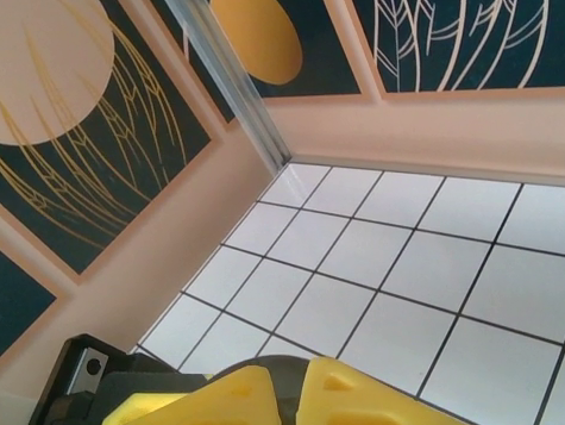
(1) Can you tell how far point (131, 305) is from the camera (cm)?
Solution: 73.8
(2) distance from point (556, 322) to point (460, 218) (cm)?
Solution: 17.5
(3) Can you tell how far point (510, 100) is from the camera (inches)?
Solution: 21.4
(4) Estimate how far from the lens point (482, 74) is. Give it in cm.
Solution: 54.3
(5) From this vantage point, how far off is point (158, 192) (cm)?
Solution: 75.6
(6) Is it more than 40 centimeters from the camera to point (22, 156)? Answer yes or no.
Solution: Yes
